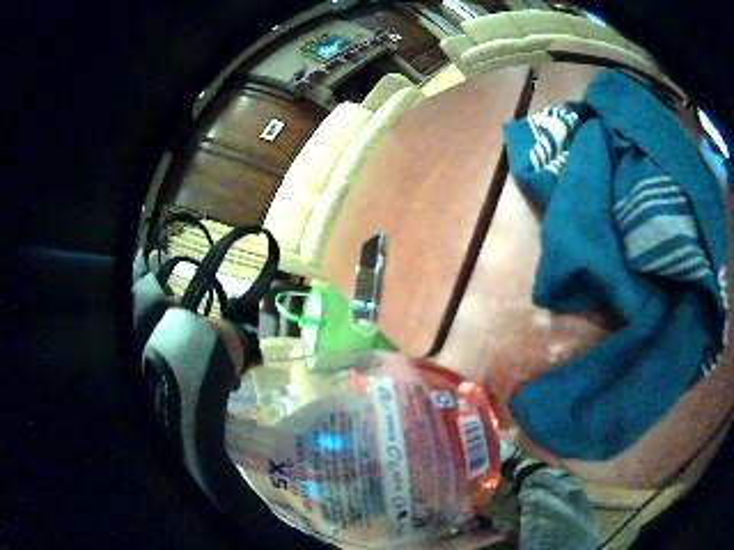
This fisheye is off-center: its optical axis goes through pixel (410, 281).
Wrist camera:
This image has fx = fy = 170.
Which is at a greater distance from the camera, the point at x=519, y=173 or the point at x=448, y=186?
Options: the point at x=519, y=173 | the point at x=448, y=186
the point at x=448, y=186
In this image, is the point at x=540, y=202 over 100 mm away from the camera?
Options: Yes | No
Yes
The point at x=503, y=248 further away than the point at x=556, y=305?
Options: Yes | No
Yes
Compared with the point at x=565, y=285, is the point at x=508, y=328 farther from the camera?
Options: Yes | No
Yes
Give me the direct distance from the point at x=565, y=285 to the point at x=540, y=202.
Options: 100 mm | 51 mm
100 mm
